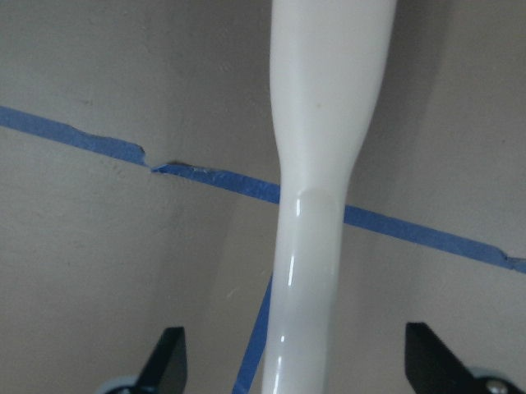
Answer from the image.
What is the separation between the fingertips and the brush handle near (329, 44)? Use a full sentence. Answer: The brush handle near (329, 44) sits 4.5 inches from the gripper's fingertips.
